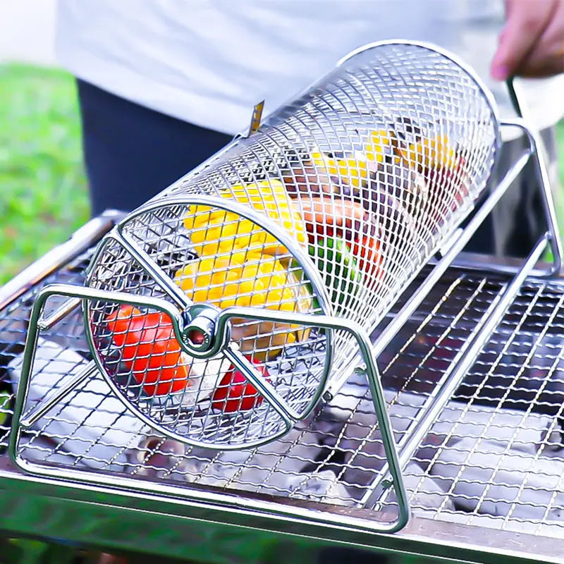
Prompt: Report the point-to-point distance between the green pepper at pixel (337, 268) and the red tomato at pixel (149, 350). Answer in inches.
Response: about 3.3 inches

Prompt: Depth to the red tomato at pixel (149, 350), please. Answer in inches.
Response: about 23.1 inches

